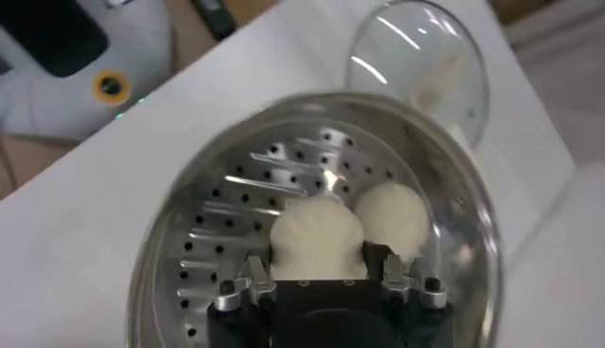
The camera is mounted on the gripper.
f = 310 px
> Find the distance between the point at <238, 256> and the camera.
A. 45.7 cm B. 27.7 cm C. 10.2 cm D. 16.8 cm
B
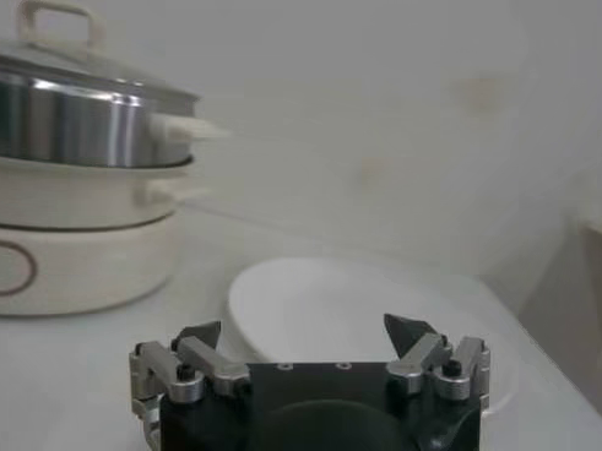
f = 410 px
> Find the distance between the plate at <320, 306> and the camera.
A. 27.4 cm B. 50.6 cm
B
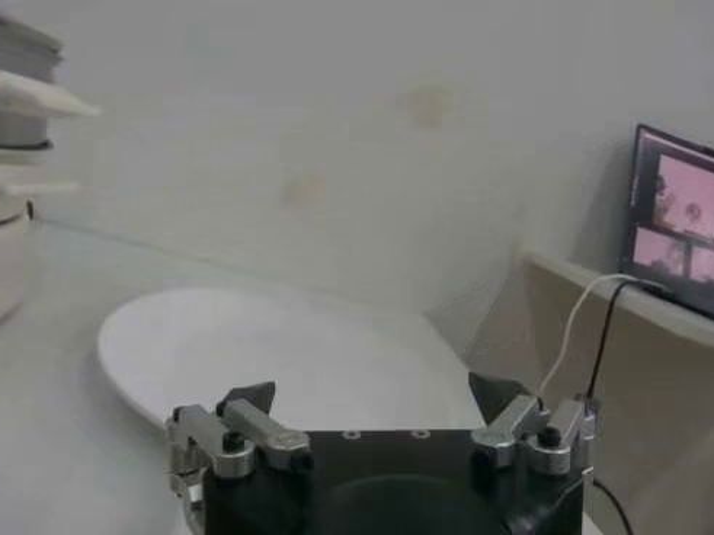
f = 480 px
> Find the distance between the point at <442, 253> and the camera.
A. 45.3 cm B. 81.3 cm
B
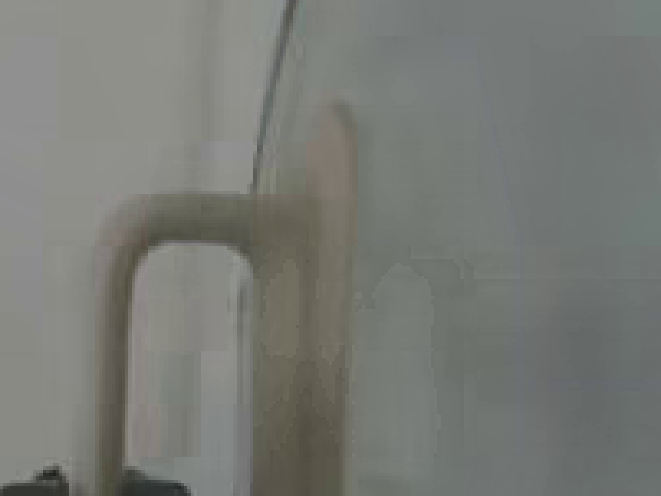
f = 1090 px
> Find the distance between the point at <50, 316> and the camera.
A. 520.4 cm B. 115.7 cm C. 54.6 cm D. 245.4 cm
C
